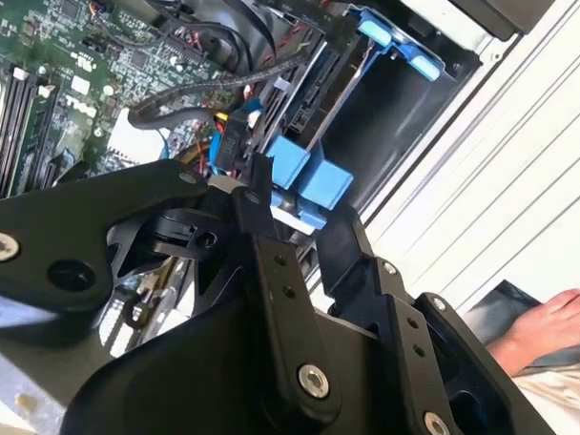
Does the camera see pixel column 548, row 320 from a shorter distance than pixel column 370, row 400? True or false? false
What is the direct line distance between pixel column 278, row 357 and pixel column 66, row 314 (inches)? 1.4 inches
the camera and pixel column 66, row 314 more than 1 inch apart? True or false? true
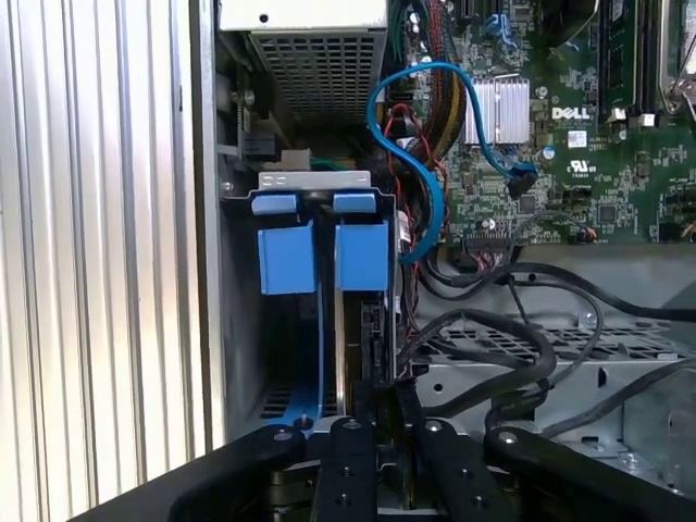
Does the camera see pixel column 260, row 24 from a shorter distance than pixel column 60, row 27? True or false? true
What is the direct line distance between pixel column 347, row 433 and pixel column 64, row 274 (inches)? 12.2 inches
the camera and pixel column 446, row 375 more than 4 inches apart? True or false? true
